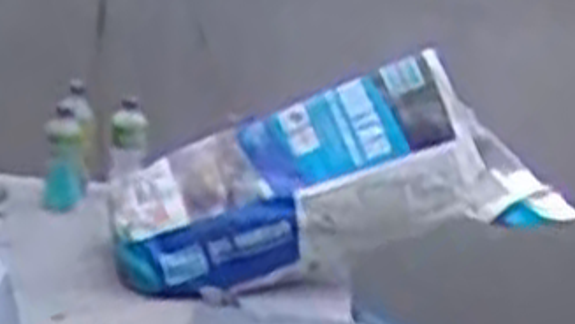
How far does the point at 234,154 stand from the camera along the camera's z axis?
5.274ft

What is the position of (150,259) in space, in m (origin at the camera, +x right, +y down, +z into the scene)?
(-0.162, 0.115, 1.544)

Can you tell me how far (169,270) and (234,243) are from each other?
0.276 ft

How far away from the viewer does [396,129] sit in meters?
1.570

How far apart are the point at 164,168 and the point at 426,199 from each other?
12.58 inches

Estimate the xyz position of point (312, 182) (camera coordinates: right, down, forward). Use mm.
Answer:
(29, 24, 1578)

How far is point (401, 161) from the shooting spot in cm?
156.0

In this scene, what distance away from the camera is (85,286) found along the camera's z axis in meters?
1.585

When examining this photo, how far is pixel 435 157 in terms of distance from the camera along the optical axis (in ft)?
5.224

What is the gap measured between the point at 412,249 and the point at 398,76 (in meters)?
0.218

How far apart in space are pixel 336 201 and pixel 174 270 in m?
0.207

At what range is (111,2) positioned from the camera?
6.741ft

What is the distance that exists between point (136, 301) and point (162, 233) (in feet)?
0.290

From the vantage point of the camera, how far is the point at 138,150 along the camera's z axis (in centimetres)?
179.3

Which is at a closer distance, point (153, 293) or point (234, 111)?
point (153, 293)

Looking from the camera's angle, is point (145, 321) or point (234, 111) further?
point (234, 111)

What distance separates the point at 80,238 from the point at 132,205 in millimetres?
141

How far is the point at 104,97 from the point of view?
198.1 centimetres

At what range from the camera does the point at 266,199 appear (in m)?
1.547

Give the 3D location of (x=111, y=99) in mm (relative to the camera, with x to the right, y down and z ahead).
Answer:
(-269, -96, 2003)
